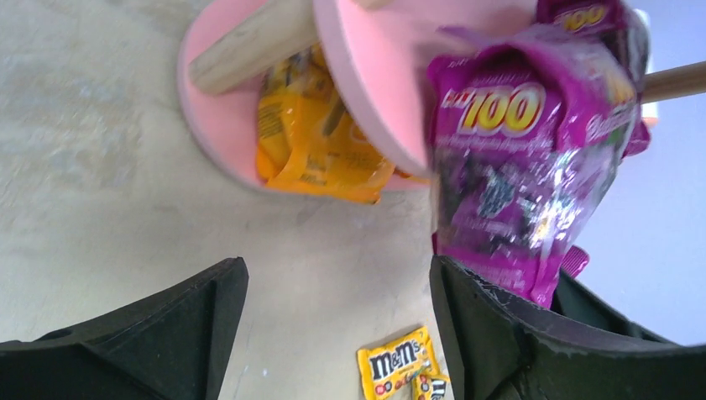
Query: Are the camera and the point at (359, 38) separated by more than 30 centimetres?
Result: No.
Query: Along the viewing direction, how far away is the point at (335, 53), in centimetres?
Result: 16.0 centimetres from the camera.
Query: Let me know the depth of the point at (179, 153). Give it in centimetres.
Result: I'd estimate 28.7 centimetres.
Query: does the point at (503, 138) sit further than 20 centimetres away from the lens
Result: No.
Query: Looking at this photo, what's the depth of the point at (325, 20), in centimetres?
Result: It's roughly 15.6 centimetres from the lens.
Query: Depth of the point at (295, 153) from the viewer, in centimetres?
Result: 26.7 centimetres or so.
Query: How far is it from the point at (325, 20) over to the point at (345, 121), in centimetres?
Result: Best guess: 16.2 centimetres.
